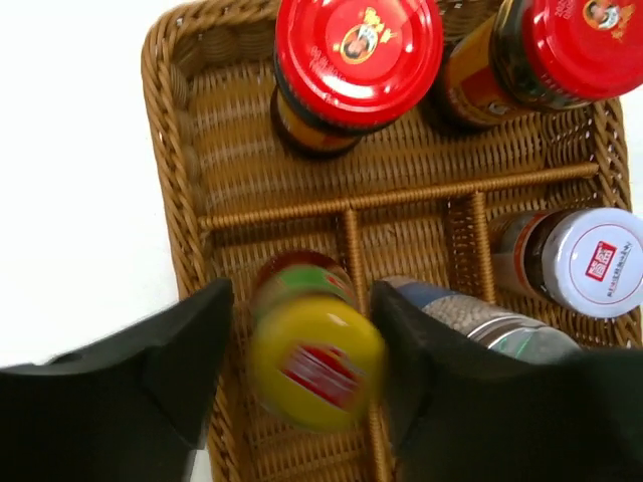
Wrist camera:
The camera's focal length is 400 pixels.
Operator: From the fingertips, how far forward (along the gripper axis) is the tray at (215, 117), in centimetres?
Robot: 15.9 cm
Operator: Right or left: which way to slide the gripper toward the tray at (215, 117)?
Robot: left
